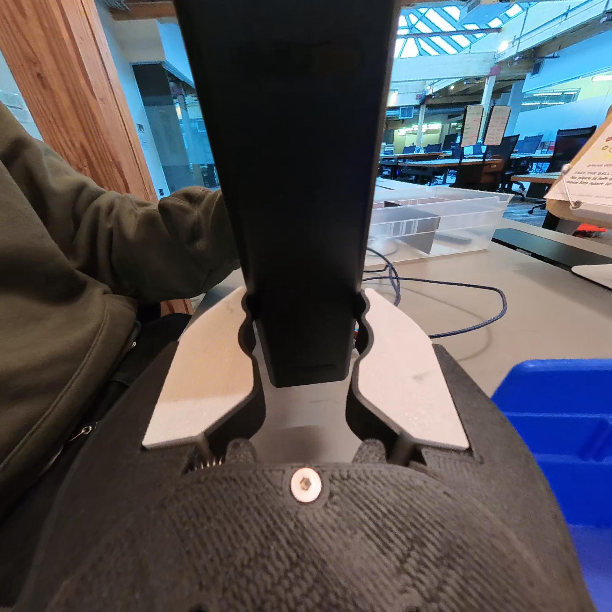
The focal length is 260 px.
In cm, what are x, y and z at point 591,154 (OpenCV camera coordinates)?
(39.1, -20.7, 35.1)

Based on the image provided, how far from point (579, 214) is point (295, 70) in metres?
0.466

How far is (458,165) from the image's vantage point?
9.185ft

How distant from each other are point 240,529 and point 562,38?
27.872ft

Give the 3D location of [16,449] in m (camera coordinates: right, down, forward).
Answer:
(-0.200, 0.099, 0.177)

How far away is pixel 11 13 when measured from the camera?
1.865 ft

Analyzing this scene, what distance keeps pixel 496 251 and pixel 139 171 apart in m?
1.010

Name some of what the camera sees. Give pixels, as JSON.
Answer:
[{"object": "clear tray", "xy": [447, 215]}]

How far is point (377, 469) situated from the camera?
5.2cm

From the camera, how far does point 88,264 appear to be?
0.314m

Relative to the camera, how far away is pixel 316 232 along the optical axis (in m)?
0.094

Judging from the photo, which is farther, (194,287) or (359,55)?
(194,287)

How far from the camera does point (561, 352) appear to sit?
251mm

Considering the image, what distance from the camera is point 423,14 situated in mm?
4773

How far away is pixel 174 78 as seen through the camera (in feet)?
15.771

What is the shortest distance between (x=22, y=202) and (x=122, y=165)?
65.4 centimetres

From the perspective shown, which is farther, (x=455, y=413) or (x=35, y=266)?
(x=35, y=266)

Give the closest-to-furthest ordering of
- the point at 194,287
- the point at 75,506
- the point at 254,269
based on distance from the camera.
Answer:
the point at 75,506
the point at 254,269
the point at 194,287
